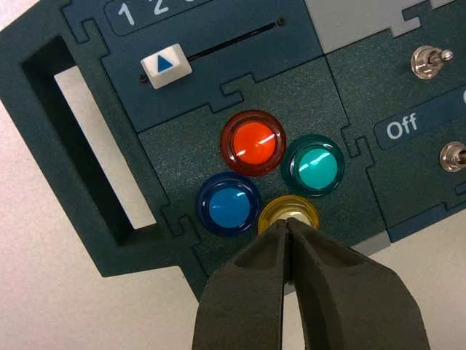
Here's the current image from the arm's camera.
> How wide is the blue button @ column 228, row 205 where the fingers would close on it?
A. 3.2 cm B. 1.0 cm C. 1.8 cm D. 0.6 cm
A
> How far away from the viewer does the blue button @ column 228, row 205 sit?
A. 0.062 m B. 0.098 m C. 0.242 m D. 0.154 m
D
